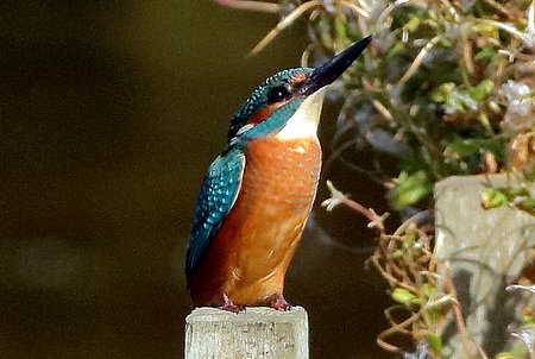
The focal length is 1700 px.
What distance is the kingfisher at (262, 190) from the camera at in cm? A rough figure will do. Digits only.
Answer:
79
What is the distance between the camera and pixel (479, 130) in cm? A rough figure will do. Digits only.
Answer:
85
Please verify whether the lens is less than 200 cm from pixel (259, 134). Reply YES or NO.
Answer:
YES
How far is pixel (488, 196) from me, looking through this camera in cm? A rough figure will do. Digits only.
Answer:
78
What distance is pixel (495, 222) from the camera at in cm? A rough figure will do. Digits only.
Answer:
81
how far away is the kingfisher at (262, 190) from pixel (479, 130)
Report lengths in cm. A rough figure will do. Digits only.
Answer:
13
